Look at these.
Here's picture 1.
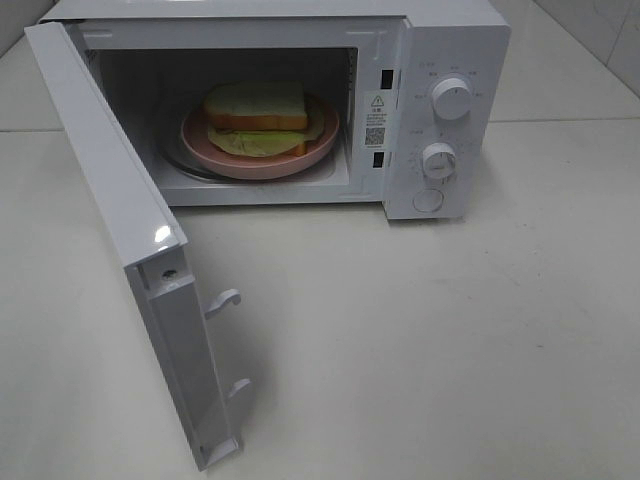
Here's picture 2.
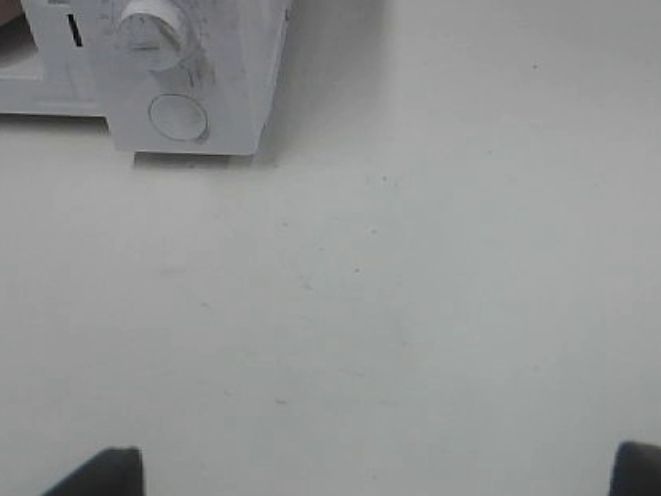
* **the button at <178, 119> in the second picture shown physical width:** 36 millimeters
